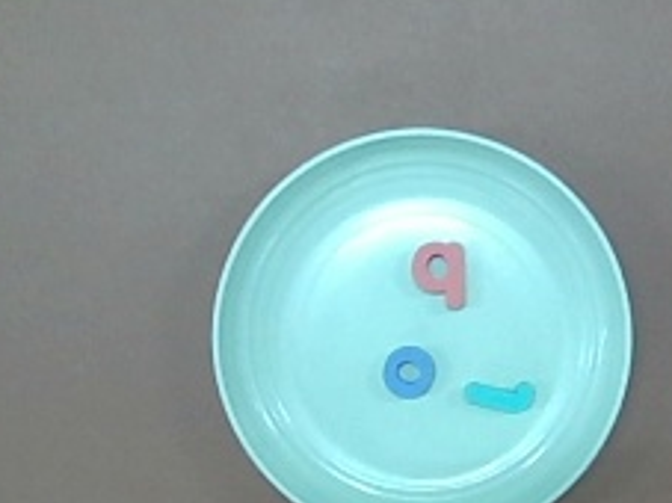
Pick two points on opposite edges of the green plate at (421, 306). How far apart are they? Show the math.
Real size ≈ 19.7 cm
Opposite edges: (214, 338), (632, 338)
Apparent size = 632 - 214 = 418 px
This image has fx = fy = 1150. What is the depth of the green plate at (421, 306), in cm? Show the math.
Depth = focal length · real size / apparent size = 1150 · 19.7 / 418 = 54.2 cm
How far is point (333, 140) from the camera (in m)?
0.554
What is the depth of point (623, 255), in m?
0.562
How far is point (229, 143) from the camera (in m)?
0.554
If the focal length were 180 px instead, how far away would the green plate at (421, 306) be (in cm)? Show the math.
Depth = focal length · real size / apparent size = 180 · 19.7 / 418 = 8.5 cm
